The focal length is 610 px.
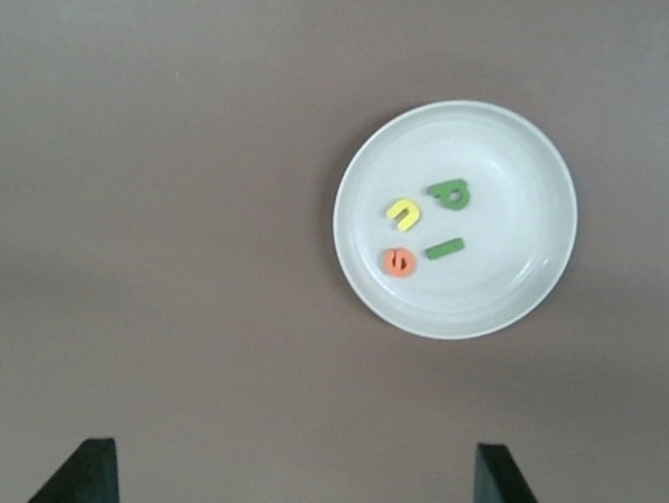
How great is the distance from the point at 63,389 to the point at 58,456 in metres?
0.072

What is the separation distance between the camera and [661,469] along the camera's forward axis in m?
0.566

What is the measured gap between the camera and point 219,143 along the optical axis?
51.1 cm

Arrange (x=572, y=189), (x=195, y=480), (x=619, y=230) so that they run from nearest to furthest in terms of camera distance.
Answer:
(x=572, y=189), (x=619, y=230), (x=195, y=480)

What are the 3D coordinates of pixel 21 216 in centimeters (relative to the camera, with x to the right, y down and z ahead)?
(-27.4, -3.1, 53.2)

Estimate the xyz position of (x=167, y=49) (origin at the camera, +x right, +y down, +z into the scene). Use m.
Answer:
(-0.137, -0.166, 0.494)

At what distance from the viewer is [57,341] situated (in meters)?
0.560

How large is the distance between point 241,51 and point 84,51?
130mm

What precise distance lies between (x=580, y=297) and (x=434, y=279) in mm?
131

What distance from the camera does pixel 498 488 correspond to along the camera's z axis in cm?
12.5

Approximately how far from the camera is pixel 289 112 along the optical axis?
19.79 inches

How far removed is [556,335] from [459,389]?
9.9 cm

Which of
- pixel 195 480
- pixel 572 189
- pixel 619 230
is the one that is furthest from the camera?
pixel 195 480

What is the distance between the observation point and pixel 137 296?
0.546 m

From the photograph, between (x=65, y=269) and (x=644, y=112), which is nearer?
(x=644, y=112)

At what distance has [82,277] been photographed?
544 mm

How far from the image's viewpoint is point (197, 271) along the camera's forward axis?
0.538m

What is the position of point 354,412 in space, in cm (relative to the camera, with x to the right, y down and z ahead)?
(1.8, 14.8, 56.5)

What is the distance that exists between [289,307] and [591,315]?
266mm

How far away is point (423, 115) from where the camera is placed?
0.479m

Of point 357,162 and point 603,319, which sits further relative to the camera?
point 603,319

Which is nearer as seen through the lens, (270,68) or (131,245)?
(270,68)

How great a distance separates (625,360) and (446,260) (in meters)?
0.189
